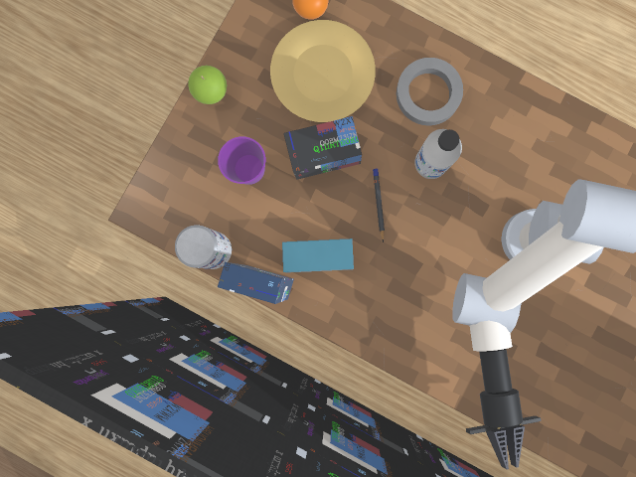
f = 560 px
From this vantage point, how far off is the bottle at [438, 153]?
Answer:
847 millimeters
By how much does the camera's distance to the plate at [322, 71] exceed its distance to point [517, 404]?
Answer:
175 millimeters
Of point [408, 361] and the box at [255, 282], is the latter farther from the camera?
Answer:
no
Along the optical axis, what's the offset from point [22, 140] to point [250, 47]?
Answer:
-666 millimeters
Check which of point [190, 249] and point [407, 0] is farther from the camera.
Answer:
point [407, 0]
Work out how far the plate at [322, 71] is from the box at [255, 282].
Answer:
430 millimeters
